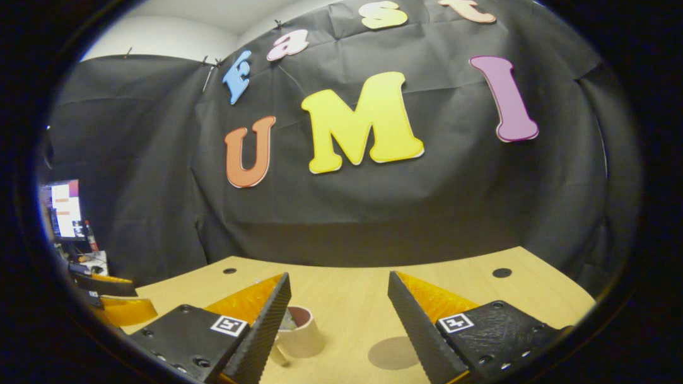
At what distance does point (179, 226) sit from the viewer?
23.29 inches

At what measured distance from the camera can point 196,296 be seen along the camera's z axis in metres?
0.32

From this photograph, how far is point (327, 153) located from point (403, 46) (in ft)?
1.55

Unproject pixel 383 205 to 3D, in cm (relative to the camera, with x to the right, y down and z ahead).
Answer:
(10.3, 3.7, 48.3)

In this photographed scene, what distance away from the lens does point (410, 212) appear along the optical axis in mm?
457

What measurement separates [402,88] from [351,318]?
618 millimetres

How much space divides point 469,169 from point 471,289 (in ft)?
1.00

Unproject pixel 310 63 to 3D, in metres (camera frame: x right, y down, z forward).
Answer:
(-0.104, -0.493, 0.546)

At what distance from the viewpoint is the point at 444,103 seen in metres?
0.42

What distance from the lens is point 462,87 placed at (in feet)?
1.26

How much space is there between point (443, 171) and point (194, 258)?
90.2cm

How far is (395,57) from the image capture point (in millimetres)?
468

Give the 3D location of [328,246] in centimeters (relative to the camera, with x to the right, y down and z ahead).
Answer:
(-3.7, 17.8, 55.5)

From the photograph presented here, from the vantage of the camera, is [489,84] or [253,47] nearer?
[489,84]

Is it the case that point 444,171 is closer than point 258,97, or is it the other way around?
point 444,171

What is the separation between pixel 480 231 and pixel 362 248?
1.044 feet

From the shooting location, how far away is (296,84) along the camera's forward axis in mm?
560

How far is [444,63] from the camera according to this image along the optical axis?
1.310 ft

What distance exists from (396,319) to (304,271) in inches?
11.68

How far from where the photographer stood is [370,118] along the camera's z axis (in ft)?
1.64
